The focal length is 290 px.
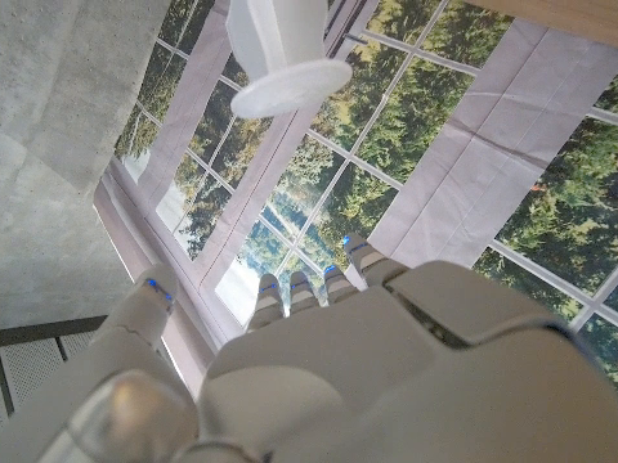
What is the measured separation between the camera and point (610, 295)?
371 mm

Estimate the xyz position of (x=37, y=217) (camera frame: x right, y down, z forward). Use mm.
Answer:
(-958, -44, 964)

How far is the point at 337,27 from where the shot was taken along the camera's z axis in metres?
0.599

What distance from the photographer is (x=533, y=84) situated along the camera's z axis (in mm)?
441

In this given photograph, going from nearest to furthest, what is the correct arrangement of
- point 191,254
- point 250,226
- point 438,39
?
point 438,39, point 250,226, point 191,254

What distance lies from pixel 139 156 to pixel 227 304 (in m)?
0.582

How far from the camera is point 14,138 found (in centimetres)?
81.1

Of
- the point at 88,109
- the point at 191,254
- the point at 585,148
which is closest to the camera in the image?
the point at 585,148

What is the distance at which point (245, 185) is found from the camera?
66.5 cm

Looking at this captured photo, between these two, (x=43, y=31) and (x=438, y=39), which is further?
(x=43, y=31)

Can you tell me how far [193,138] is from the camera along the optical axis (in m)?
0.778

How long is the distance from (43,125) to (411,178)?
41.98 inches

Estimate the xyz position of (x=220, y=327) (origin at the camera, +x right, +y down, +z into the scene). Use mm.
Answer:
(-199, 198, 631)

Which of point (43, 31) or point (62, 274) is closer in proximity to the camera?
point (43, 31)

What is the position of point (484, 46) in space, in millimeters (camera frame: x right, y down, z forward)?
(275, -267, 476)

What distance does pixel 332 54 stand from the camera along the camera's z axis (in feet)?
1.959

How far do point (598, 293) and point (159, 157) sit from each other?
3.196 ft

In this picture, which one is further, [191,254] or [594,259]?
[191,254]

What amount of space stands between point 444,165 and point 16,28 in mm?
1070

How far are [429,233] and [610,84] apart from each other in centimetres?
28.0

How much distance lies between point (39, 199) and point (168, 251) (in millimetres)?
588

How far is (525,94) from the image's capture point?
1.453 ft

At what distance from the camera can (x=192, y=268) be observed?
2.313 ft
